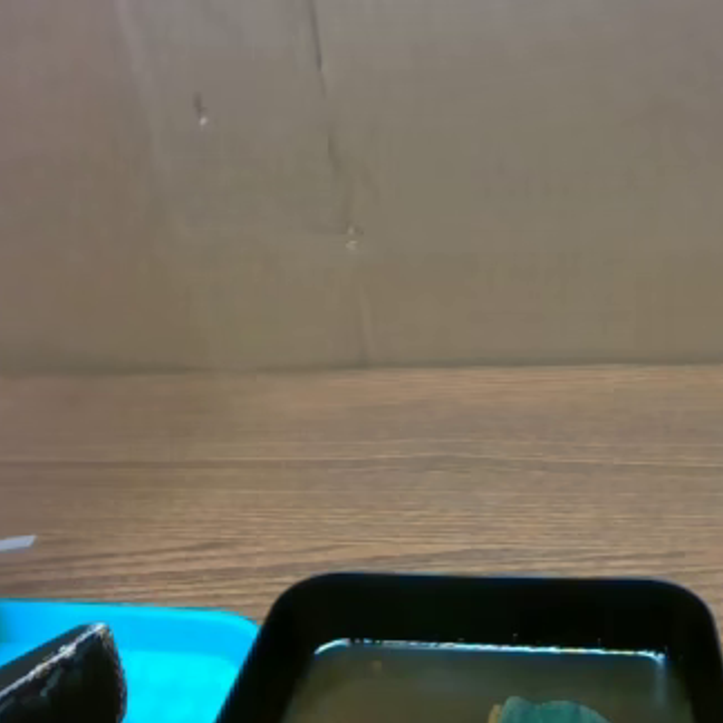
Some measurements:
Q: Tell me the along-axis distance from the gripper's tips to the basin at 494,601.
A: Still 19 centimeters.
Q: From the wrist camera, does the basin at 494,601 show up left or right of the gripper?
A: Right, judging by the image.
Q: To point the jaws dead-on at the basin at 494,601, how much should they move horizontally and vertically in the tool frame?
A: It's 1 centimeter to the right and 15 centimeters down.
